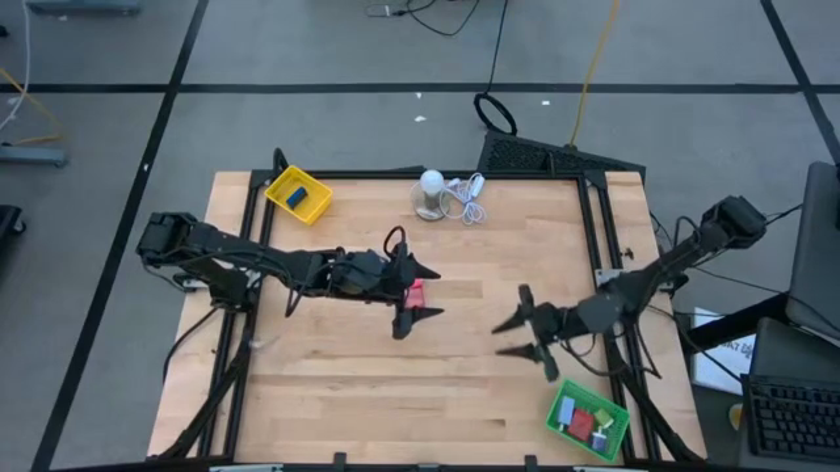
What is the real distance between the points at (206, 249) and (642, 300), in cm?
74.2
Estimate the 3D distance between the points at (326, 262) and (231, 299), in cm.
30.1
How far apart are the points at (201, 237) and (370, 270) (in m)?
0.269
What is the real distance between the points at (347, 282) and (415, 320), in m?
0.149
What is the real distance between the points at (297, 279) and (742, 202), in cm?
78.7
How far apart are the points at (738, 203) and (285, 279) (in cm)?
80.2
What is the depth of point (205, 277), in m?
0.806
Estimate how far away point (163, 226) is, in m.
0.678
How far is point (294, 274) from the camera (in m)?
0.703
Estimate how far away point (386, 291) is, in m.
0.743
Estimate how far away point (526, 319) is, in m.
0.795
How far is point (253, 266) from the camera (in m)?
0.693
